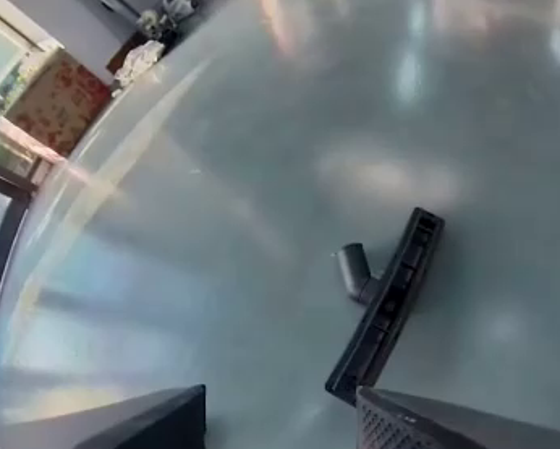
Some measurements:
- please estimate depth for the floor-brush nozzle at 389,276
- 10.1 inches
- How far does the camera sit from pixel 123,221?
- 24.0 inches
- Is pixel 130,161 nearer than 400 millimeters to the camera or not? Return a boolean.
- false
